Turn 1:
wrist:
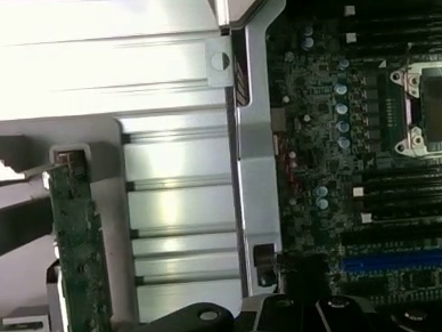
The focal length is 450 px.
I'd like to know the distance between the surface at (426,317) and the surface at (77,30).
0.35 metres.
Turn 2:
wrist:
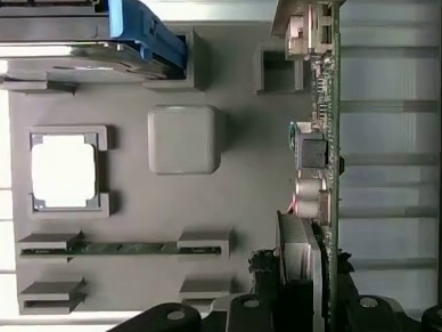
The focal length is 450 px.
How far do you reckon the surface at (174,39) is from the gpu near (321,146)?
0.14 metres.
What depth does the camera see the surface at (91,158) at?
0.32 metres.
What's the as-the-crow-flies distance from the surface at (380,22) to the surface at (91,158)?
0.23 metres.
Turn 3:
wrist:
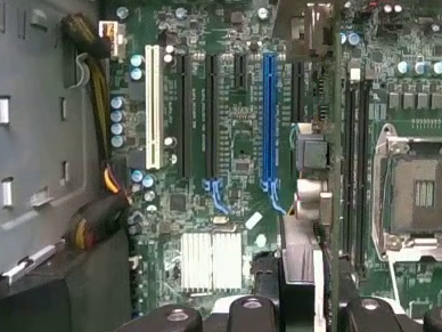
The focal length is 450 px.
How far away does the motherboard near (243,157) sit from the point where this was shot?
0.33 metres.
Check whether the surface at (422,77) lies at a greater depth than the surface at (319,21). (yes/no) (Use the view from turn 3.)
Yes.
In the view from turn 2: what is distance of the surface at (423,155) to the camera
0.32 metres.
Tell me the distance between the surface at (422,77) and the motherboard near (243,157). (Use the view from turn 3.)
0.14 metres.
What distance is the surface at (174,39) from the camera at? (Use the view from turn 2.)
0.26 metres.
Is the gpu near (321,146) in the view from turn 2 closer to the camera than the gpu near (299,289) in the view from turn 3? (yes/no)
No.
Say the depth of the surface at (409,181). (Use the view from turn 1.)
0.34 metres.
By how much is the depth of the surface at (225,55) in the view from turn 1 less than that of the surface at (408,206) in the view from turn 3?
0.11 metres.
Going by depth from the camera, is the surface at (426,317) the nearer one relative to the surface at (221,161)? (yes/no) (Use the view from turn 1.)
Yes.
